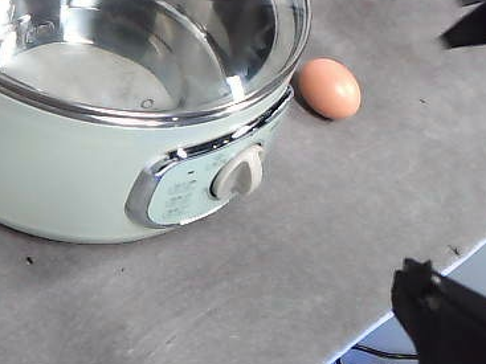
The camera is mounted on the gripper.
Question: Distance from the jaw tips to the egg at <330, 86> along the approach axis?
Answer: ~37.6 centimetres

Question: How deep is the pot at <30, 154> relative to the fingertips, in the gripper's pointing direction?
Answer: ~16.4 centimetres

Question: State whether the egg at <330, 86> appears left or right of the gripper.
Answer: right

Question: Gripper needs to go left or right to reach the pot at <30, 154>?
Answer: left

